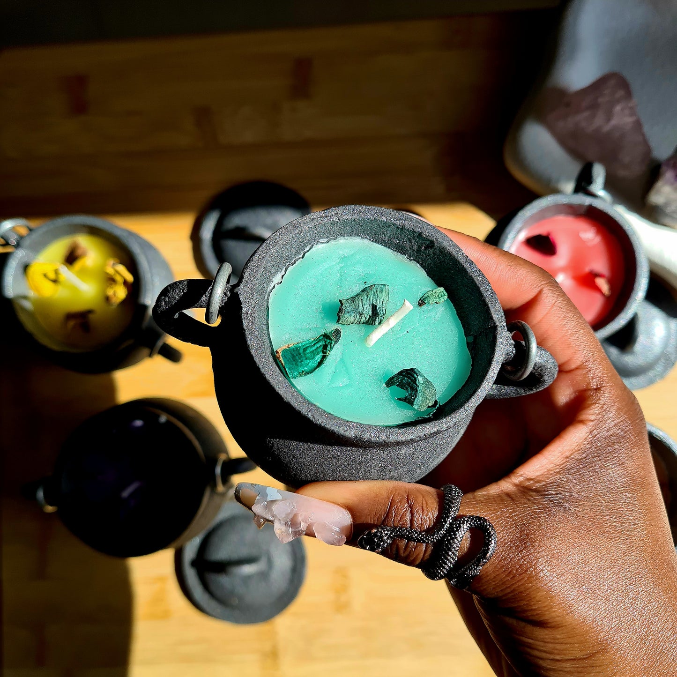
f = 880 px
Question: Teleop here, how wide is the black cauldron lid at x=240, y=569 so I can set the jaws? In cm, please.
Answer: 6.0 cm

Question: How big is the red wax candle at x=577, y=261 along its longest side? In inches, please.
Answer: 2.0 in

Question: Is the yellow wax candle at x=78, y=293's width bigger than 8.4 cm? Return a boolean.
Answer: false

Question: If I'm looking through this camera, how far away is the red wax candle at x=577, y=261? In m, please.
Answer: 0.410 m

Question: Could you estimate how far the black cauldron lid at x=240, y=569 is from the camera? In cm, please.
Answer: 40.1 cm

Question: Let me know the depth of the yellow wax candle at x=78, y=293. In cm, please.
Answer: 40.5 cm

